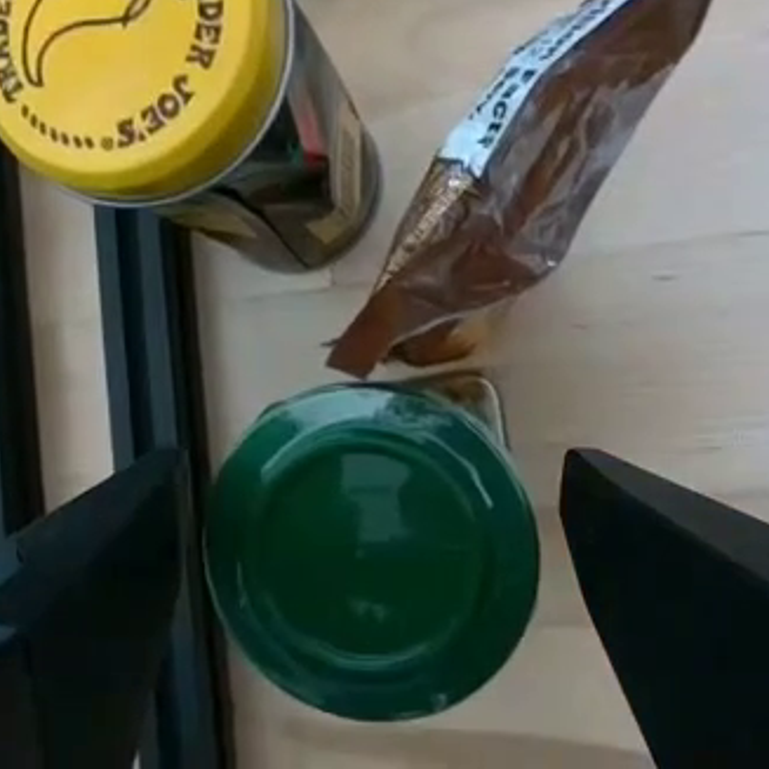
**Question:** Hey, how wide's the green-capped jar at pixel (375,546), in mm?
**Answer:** 44 mm

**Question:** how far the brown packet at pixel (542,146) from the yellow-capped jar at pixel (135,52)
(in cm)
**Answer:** 5.8 cm

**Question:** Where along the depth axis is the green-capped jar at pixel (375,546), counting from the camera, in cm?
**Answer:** 9.8 cm

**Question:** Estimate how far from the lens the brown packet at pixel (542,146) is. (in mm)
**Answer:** 99 mm

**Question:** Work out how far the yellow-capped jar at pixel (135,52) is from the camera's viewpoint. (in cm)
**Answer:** 10.8 cm

